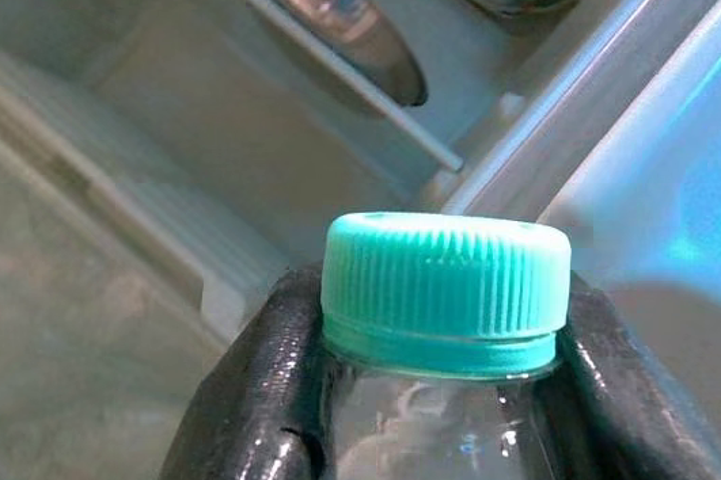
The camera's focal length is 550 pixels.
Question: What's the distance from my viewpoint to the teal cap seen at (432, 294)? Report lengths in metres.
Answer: I'd say 0.064 metres.

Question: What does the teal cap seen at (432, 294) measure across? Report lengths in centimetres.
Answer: 1.9 centimetres, roughly.

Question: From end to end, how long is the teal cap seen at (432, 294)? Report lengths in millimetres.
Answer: around 31 millimetres

